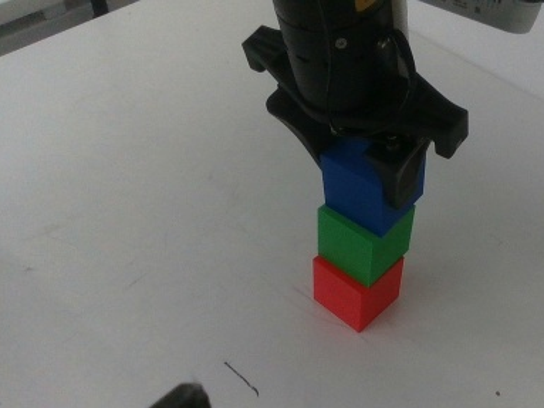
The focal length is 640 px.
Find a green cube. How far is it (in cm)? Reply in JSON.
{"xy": [362, 253], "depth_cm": 43.3}
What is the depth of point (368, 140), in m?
0.355
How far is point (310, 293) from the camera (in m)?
0.519
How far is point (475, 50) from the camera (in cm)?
75.4
